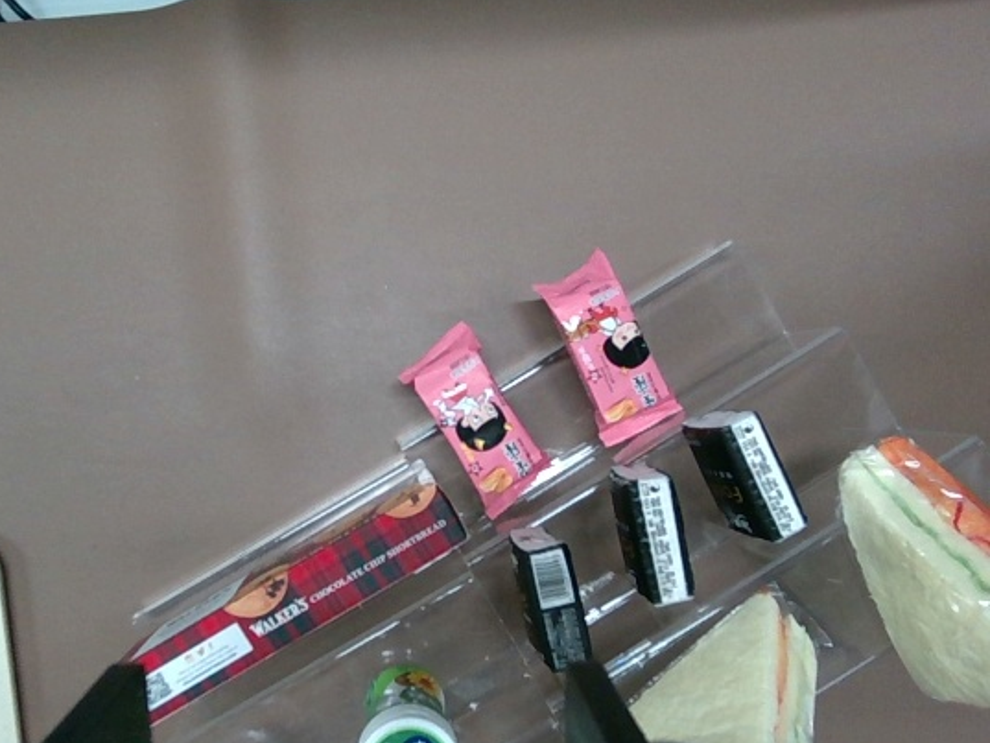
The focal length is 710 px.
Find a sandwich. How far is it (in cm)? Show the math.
Position in the image: (919, 526)
Edges: (914, 443), (914, 677)
Apparent size = 677 - 443 = 234 px
True size: about 12.8 cm
Distance from the camera = focal length * true size / apparent size = 710 * 12.8 / 234 = 38.8 cm
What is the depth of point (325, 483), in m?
0.54
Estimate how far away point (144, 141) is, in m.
0.54
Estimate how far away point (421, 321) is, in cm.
54.1
